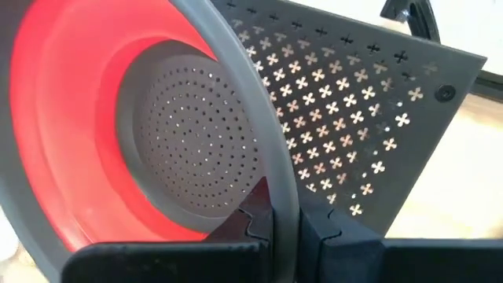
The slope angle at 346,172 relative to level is 1°.
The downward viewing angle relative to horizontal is 68°.
